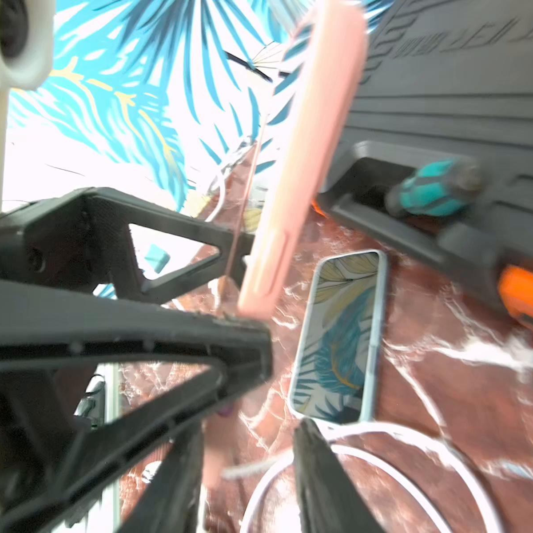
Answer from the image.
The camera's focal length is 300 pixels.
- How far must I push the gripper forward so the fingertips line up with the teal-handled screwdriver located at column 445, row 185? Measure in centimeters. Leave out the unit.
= 9.2
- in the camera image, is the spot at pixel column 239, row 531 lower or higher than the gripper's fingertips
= Lower.
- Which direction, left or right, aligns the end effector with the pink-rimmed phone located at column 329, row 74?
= right
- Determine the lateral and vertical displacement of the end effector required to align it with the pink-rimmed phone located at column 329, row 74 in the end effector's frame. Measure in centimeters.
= right: 1.6, then up: 9.2
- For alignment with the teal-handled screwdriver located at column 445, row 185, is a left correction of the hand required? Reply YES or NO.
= NO.
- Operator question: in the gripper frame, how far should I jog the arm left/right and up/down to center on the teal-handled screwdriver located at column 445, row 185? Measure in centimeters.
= right: 10.0, then up: 5.2
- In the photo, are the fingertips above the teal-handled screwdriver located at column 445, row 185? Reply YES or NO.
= NO.
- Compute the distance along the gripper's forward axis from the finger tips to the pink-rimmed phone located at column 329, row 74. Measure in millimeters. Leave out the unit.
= 8
